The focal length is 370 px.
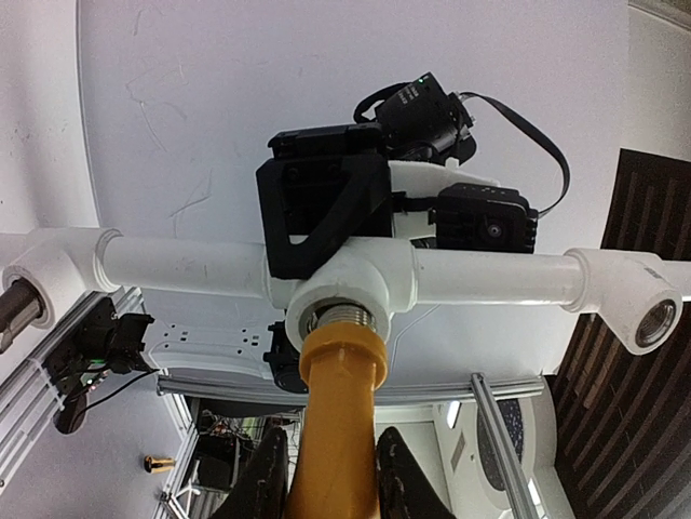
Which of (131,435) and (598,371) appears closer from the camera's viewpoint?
(131,435)

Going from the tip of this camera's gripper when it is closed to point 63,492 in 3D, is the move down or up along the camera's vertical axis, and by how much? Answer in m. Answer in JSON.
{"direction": "down", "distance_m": 0.324}

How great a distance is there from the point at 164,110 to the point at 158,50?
0.342ft

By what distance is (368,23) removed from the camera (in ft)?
1.55

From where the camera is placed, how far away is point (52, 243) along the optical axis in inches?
5.70

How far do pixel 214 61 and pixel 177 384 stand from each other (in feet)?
2.24

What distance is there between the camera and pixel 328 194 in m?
0.18

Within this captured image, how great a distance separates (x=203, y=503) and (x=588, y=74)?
143.33 inches

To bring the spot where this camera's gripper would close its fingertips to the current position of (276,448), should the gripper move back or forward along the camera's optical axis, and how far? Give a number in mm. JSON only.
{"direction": "back", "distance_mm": 18}

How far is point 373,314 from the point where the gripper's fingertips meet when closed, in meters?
0.05

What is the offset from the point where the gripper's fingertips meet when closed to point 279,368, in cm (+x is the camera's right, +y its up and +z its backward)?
(-7.5, -9.9, -36.8)

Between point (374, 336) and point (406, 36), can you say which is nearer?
point (374, 336)

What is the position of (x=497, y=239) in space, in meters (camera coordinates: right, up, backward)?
(0.081, 0.007, -0.174)

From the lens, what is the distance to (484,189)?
0.18 m

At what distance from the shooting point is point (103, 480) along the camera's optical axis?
0.49m

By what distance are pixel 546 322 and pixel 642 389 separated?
4.846 feet

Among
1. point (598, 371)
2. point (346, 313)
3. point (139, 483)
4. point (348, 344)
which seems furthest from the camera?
point (598, 371)

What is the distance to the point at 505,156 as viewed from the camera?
54.4cm

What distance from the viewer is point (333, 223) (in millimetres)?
145

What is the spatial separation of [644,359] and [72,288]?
222.1 centimetres

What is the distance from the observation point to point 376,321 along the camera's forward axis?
0.425ft

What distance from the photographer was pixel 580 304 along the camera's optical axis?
0.521 ft

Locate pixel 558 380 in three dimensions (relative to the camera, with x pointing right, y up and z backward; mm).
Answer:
(1632, -931, -2251)

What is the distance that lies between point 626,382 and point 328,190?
2235 millimetres

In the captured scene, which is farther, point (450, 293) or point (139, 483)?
point (139, 483)

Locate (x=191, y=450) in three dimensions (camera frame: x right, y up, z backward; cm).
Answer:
(-41.6, -56.7, -90.0)

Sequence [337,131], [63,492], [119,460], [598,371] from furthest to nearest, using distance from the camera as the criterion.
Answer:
[598,371] > [119,460] > [63,492] > [337,131]
